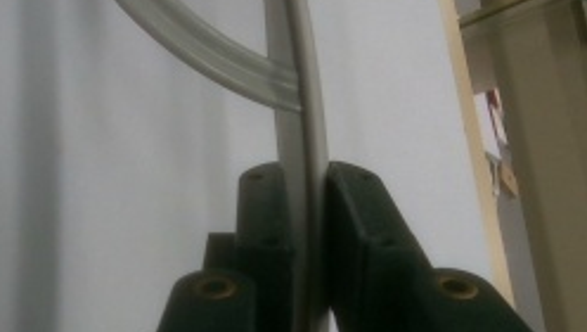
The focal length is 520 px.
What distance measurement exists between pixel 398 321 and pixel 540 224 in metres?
1.599

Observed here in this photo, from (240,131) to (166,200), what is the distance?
1.84 inches

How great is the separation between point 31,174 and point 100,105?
0.112ft

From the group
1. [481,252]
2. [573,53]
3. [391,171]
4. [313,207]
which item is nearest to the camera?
[313,207]

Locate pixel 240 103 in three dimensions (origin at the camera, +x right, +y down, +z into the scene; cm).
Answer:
(-2.2, -2.5, 20.5)

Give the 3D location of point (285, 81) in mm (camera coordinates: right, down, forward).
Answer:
(-2, -16, 100)

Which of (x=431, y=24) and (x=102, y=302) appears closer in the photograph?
(x=102, y=302)

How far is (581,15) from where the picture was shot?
1.491 metres

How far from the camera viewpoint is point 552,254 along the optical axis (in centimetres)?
148.9

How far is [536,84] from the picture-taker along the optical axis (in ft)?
5.104

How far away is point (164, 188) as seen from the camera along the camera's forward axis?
0.553ft

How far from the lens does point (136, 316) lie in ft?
0.497

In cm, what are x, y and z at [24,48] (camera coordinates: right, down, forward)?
(-6.9, -3.0, 12.7)

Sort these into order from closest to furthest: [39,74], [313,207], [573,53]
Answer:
[313,207]
[39,74]
[573,53]

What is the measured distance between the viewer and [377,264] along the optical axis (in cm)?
7.6

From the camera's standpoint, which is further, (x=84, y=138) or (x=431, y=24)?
(x=431, y=24)

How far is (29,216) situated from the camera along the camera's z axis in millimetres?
131

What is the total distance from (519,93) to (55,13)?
162.7 centimetres

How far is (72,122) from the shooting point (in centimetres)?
14.6

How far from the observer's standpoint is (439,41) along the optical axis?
15.43 inches

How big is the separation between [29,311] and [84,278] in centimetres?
1.7

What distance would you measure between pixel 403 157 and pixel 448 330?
0.830 feet
